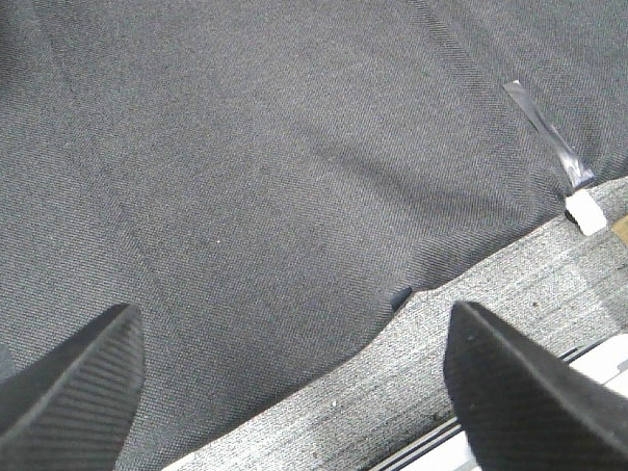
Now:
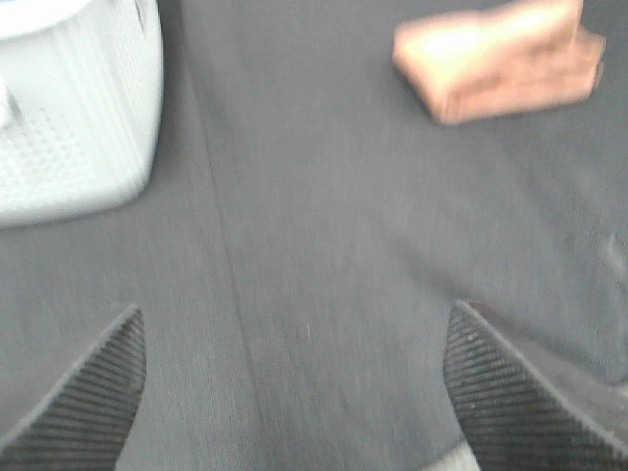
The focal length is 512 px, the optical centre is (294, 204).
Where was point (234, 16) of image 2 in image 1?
out of view
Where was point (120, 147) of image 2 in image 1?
out of view
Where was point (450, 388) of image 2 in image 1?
on the gripper
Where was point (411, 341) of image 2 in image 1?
[327, 228]
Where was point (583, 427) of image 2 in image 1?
on the gripper
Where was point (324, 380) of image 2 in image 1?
[245, 287]
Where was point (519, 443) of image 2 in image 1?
on the gripper
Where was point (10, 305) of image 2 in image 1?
out of view
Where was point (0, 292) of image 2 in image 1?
out of view
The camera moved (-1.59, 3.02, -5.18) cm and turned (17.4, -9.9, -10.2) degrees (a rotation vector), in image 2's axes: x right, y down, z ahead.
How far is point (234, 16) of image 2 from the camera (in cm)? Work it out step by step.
Match in image 1: out of view, so can't triangulate
Estimated depth ≈ 67.5 cm
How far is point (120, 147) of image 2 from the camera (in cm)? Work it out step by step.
Match in image 1: out of view, so can't triangulate
Estimated depth ≈ 40.8 cm
